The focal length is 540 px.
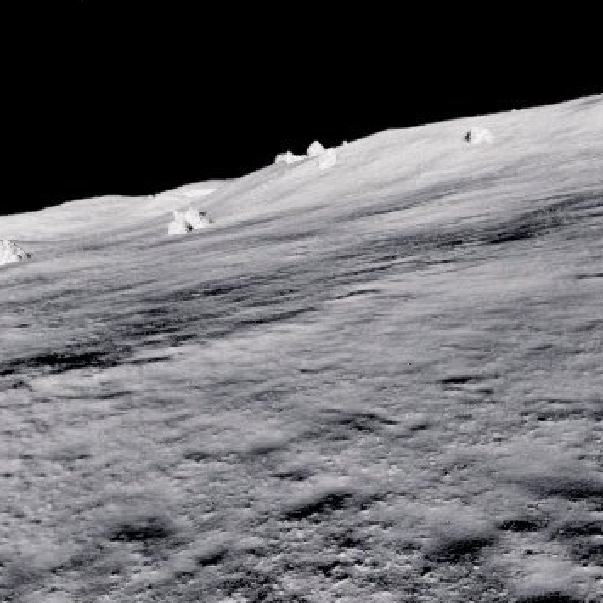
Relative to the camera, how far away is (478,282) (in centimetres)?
1845

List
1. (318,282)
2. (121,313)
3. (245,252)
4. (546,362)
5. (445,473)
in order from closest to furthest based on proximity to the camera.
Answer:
(445,473) → (546,362) → (318,282) → (121,313) → (245,252)

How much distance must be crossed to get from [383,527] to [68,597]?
403cm

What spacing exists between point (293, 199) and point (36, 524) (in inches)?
2827

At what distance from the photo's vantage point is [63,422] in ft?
42.8

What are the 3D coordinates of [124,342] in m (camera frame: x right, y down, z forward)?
(-6.69, 1.54, 20.30)

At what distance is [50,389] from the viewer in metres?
16.0

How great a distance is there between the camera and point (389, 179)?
240 ft

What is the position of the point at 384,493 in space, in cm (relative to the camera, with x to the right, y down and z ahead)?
(115, 267, 769)

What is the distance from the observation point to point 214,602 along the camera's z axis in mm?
6235

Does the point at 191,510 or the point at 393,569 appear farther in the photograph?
the point at 191,510

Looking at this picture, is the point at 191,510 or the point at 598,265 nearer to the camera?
the point at 191,510

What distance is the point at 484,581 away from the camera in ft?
19.1

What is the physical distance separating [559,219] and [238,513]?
2538 centimetres

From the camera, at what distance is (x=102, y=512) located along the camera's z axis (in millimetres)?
8609

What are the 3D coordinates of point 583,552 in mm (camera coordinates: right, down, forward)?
(2985, 2668, 5968)

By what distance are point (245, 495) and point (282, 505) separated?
736 mm

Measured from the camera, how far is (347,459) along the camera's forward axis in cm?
879

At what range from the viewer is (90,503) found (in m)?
8.94

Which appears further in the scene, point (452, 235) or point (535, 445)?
point (452, 235)

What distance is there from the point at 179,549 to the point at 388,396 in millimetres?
5083

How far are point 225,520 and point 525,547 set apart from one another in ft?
12.9

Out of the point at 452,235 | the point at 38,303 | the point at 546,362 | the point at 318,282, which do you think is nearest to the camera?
the point at 546,362
